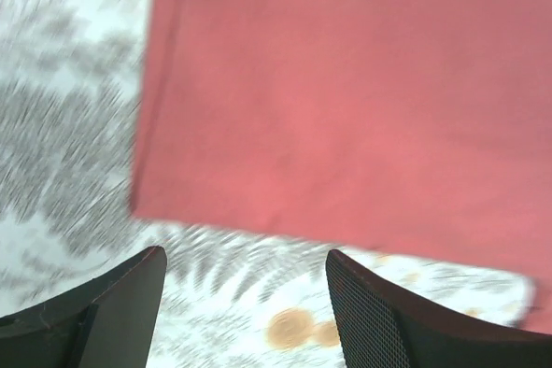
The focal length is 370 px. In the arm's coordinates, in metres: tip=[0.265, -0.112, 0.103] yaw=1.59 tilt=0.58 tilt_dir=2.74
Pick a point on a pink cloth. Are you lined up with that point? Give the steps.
Pink cloth: pixel (376, 116)
Going straight down, the gripper lands at: (208, 193)
Error right in the image ≈ 0.109 m
Error up in the image ≈ 0.046 m
Image right, in the arm's axes = (cos(yaw), sin(yaw)) = (cos(1.59), sin(1.59)) = (-0.019, 1.000)
Image up, in the arm's axes = (-sin(yaw), cos(yaw)) = (-1.000, -0.019)
Move = error right * image right + error up * image up = 0.109 * (-0.019, 1.000) + 0.046 * (-1.000, -0.019) = (-0.048, 0.108) m
Target = tip + move = (0.265, -0.112) + (-0.048, 0.108) = (0.217, -0.004) m
Length of the move = sqrt((-0.048)^2 + 0.108^2) = 0.118 m
Lined up (within 0.02 m)? 0.118 >= 0.02, so no
